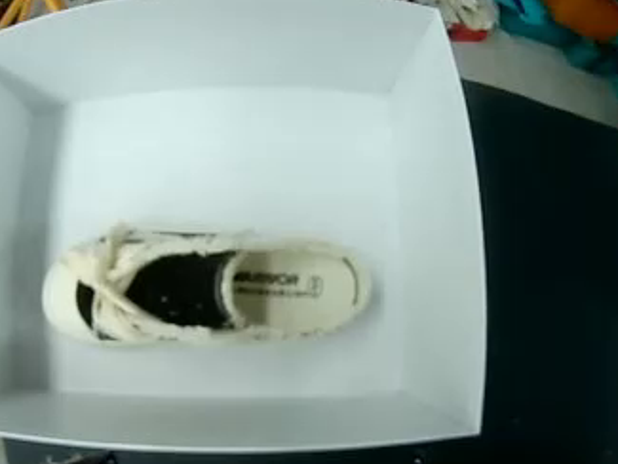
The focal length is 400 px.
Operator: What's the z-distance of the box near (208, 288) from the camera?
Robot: around 10.3 inches
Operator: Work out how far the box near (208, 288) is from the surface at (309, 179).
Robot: around 5.9 inches
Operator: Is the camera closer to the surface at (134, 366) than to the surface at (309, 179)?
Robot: yes
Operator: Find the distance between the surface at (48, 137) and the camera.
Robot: around 13.6 inches
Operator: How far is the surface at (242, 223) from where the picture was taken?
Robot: around 13.8 inches
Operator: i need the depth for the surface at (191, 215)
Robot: around 13.6 inches
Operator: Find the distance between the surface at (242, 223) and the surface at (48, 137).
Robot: around 8.9 inches
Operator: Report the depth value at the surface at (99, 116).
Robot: around 14.0 inches
